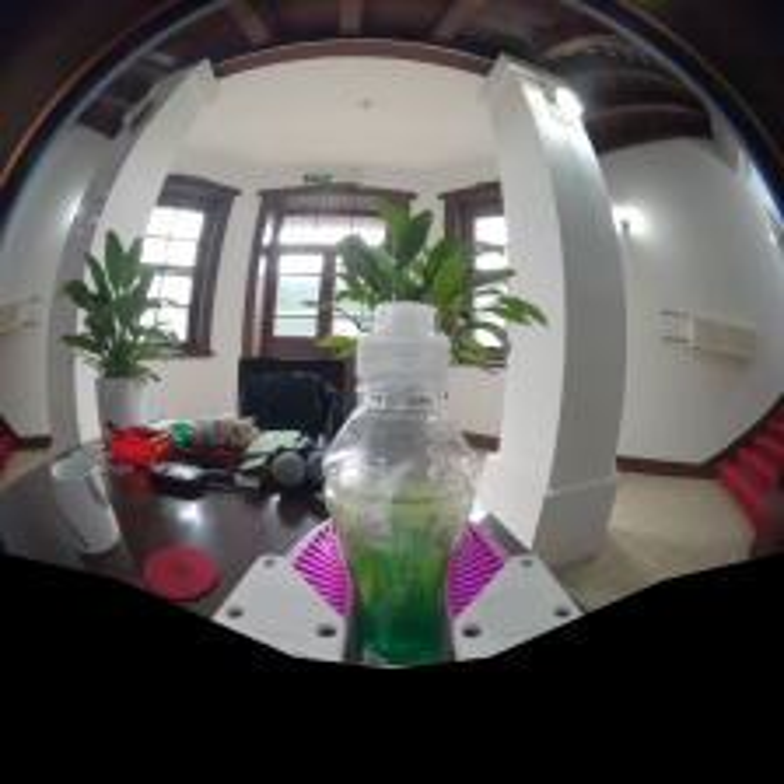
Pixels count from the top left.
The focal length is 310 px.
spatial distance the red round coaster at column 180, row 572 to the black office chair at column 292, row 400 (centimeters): 82.0
